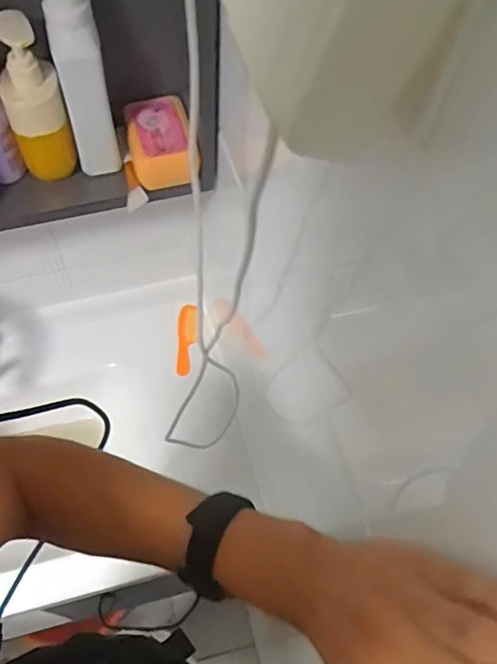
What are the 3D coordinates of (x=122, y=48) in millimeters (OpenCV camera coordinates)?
(-162, -354, 713)

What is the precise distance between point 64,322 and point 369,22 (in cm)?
81.9

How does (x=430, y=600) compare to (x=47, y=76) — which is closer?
(x=430, y=600)

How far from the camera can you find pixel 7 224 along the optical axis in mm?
608

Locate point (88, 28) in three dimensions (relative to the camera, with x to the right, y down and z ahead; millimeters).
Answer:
(-146, -272, 510)

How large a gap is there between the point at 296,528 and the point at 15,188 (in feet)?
1.691

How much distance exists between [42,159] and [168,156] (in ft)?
0.467

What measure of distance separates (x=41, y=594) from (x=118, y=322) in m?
0.442

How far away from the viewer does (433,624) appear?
224 millimetres

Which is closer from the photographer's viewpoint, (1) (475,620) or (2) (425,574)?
(1) (475,620)

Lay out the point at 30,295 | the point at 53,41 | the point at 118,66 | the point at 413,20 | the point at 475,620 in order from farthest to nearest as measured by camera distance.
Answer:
the point at 30,295, the point at 118,66, the point at 53,41, the point at 475,620, the point at 413,20

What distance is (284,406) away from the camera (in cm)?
74.4

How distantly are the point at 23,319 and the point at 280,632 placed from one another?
3.554ft

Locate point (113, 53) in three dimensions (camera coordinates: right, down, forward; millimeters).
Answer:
(-173, -347, 711)

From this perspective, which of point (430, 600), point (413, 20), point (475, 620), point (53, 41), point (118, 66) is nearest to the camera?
point (413, 20)

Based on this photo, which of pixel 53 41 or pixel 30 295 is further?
pixel 30 295

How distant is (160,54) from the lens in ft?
2.541

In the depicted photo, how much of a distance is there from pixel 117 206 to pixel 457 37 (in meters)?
0.494

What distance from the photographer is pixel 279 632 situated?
1407 millimetres

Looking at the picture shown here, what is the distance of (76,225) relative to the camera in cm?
76.5

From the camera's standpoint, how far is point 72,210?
0.611m

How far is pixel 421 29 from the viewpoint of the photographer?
0.596ft

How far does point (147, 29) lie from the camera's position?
707mm
